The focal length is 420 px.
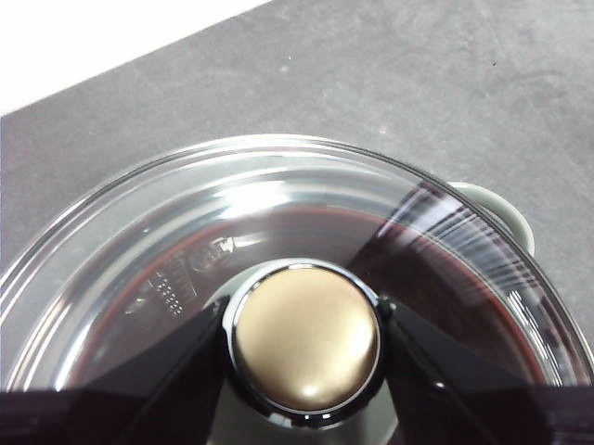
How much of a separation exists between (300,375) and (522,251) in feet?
0.407

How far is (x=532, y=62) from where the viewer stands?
1.692 ft

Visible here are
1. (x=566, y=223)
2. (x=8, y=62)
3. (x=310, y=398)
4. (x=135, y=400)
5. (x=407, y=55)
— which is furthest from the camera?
(x=407, y=55)

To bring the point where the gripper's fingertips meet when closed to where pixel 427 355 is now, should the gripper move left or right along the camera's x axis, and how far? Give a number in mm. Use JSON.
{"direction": "right", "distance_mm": 28}

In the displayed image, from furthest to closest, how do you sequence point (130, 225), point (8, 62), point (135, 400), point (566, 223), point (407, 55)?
1. point (407, 55)
2. point (8, 62)
3. point (566, 223)
4. point (130, 225)
5. point (135, 400)

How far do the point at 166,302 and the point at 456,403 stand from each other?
0.130 m

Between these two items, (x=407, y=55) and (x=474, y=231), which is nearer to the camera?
(x=474, y=231)

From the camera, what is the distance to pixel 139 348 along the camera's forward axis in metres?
0.173

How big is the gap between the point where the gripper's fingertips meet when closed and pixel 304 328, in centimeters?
2.5

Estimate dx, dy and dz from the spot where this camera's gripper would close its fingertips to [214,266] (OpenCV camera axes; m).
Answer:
(-0.039, -0.008, 0.050)

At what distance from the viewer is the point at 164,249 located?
0.592 feet

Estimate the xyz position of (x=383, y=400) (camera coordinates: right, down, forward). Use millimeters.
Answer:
(23, 52, 123)

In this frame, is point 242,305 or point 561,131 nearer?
point 242,305

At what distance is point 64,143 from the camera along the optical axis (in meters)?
0.440

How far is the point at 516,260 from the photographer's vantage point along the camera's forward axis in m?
0.179

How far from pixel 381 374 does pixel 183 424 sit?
0.050 m

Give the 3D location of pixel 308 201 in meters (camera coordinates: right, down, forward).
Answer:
(0.002, -0.010, 0.191)

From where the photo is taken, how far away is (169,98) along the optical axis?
1.563 ft

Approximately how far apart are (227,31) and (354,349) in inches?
21.34

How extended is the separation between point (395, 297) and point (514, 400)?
118mm

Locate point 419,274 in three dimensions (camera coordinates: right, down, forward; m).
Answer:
(0.050, 0.023, 0.183)

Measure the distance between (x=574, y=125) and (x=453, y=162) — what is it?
14.9 centimetres

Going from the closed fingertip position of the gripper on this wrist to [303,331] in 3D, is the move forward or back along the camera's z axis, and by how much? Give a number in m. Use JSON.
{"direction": "back", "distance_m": 0.025}

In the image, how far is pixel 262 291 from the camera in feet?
0.369

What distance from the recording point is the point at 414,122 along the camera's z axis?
1.500 feet

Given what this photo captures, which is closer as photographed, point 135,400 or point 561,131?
point 135,400

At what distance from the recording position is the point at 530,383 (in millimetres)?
165
